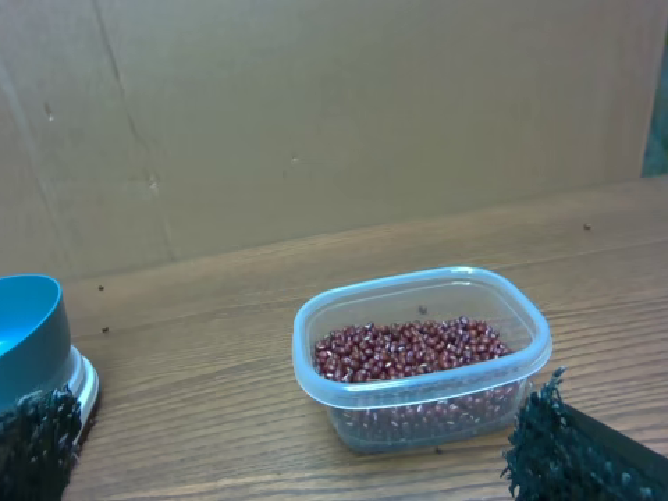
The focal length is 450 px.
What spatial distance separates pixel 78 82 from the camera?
0.516 m

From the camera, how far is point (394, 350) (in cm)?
31.7

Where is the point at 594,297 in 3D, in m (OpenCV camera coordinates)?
(0.231, 0.041, 0.417)

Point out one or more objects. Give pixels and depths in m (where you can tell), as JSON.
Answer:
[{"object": "clear plastic tub", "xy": [423, 365]}, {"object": "cardboard wall", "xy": [279, 112], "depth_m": 0.559}]

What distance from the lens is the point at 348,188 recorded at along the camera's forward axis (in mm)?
612

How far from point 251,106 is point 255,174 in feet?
0.284

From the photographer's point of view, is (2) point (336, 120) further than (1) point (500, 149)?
No

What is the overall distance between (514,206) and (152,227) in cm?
48.8

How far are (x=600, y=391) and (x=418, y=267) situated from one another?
221 millimetres

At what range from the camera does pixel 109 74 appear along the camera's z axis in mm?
517

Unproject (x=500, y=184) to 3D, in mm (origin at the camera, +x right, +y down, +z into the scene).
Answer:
(226, -91, 635)

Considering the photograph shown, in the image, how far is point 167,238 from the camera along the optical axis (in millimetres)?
611

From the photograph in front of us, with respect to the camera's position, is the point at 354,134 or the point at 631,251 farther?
the point at 354,134

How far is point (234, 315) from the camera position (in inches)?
18.53

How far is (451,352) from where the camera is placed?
314 mm

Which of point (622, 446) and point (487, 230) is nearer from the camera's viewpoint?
point (622, 446)

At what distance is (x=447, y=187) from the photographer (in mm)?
627

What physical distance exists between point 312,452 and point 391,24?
0.469 m
